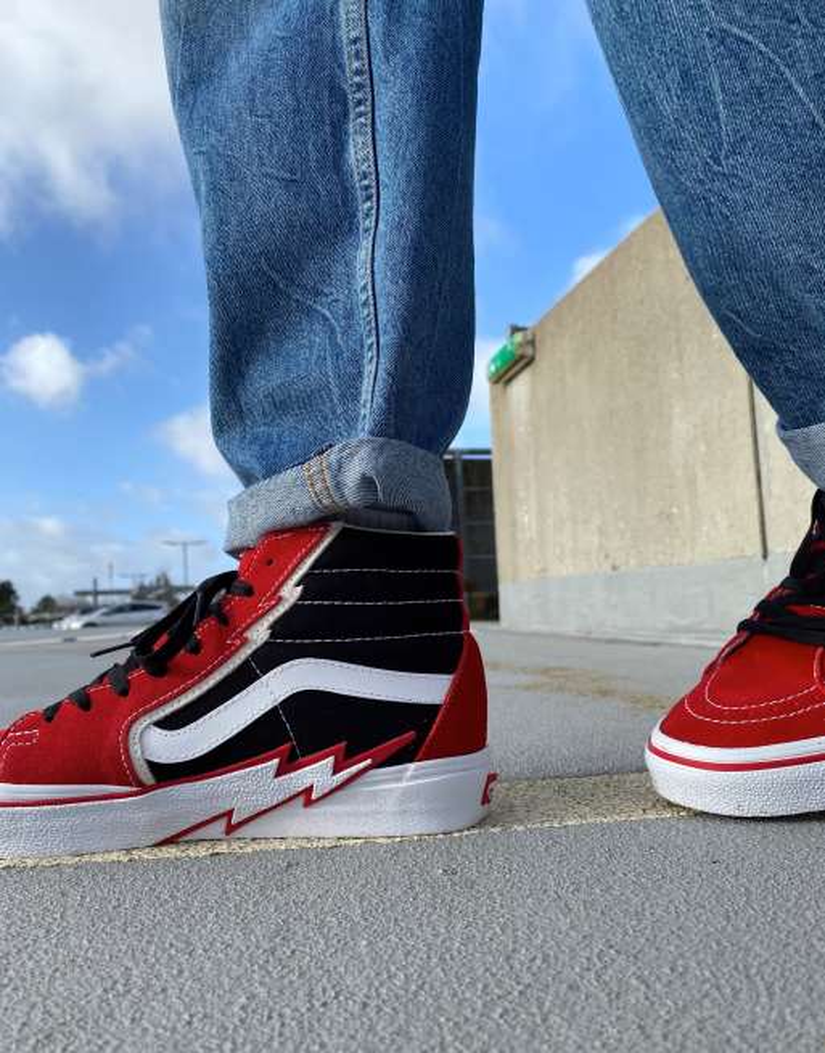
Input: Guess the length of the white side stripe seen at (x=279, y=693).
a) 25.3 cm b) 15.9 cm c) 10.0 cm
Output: b
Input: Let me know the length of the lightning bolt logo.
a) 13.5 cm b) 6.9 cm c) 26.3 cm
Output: a
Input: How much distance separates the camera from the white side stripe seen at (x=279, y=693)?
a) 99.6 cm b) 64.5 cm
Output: b
